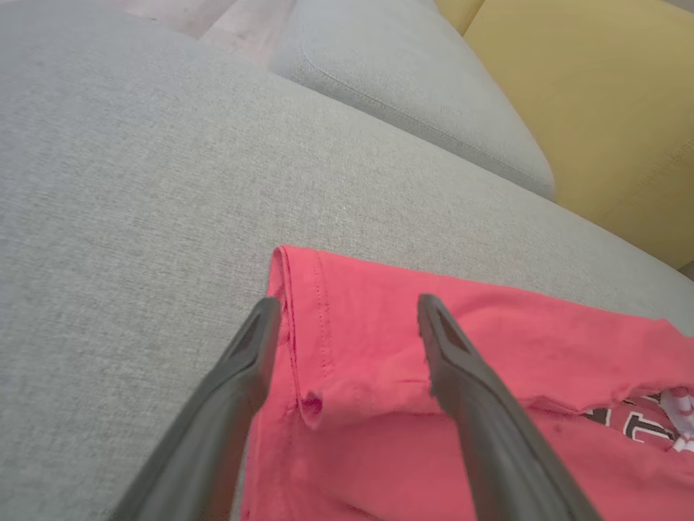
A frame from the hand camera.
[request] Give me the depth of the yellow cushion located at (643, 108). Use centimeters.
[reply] 61.6 centimeters
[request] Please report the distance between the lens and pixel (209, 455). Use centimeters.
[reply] 6.0 centimeters
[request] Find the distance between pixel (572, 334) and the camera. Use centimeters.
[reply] 23.3 centimeters
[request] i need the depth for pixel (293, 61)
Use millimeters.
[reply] 540 millimeters
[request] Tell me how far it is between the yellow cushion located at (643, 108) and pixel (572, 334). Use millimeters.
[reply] 624 millimeters
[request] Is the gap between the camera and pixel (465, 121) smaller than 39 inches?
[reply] yep
